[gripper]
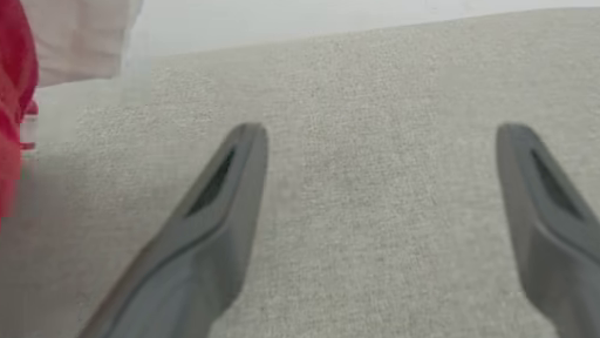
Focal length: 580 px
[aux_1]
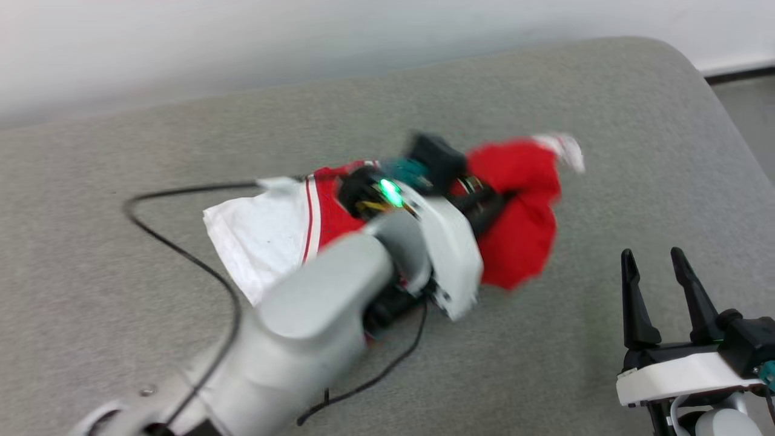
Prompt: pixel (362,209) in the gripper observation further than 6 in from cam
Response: Yes

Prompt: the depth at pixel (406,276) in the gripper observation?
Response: The camera is 9.3 in from pixel (406,276) in the gripper observation.

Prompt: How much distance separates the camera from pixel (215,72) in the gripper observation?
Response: 16.2 in from the camera.

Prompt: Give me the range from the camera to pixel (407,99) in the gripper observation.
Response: Its depth is about 13.4 in.

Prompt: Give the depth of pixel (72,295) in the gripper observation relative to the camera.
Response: 10.1 in from the camera.

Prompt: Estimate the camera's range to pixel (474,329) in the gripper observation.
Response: I'd say 8.4 in.

